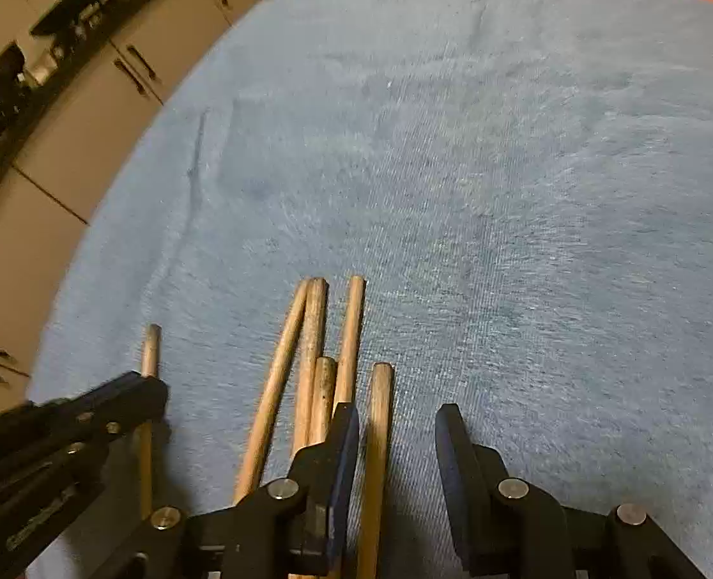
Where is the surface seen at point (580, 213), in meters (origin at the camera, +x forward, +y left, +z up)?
(0.135, -0.087, 0.031)

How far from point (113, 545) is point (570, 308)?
0.238 meters

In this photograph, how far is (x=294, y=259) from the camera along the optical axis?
169mm

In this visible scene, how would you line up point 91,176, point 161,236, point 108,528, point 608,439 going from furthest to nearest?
point 91,176 > point 161,236 > point 108,528 > point 608,439

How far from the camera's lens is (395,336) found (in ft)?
0.456

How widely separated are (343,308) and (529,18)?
233mm

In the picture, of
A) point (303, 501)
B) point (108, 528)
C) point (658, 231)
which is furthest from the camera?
point (108, 528)

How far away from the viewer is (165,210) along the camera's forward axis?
22.4 centimetres

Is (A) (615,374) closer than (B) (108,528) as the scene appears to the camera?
Yes

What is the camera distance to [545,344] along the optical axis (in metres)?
0.120

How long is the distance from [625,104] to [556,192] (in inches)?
3.09

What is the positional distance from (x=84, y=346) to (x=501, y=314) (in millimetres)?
237

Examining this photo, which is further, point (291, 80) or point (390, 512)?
point (291, 80)

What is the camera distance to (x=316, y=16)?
0.285m

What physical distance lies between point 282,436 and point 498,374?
81 millimetres

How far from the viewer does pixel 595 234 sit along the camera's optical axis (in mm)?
129

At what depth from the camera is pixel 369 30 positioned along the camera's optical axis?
24.3cm

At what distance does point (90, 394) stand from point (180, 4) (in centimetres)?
117.5

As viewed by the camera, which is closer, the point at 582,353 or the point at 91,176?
the point at 582,353

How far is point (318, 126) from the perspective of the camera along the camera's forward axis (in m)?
0.205

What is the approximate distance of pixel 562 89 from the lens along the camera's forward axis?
0.165m

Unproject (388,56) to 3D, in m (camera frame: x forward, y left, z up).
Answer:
(0.218, -0.017, 0.149)

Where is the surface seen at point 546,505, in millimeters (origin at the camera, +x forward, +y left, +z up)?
(64, -38, -44)
